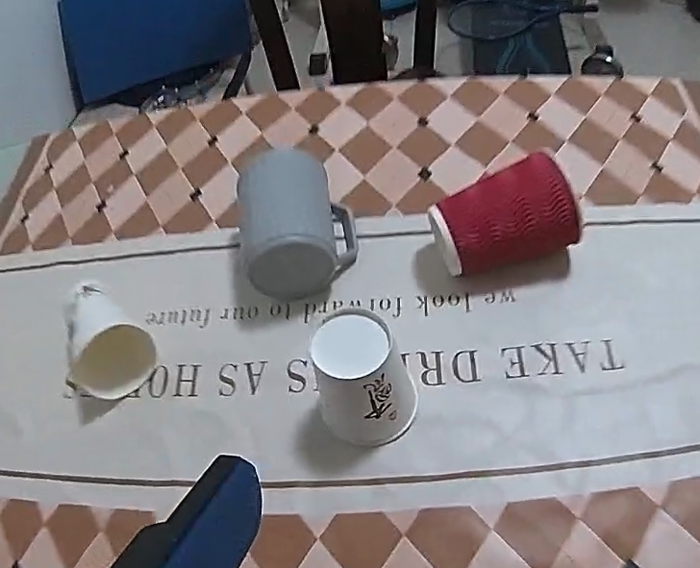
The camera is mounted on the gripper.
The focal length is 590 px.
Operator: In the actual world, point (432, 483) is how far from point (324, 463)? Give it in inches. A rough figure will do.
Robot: 3 in.
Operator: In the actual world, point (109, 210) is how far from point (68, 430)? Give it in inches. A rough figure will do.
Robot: 10 in.
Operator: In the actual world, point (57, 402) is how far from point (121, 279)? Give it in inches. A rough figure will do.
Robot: 5 in.
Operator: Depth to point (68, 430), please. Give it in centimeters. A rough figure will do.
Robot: 48 cm.
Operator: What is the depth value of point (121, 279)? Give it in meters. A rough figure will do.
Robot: 0.57 m.
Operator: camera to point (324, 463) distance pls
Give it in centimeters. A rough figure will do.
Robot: 43 cm.
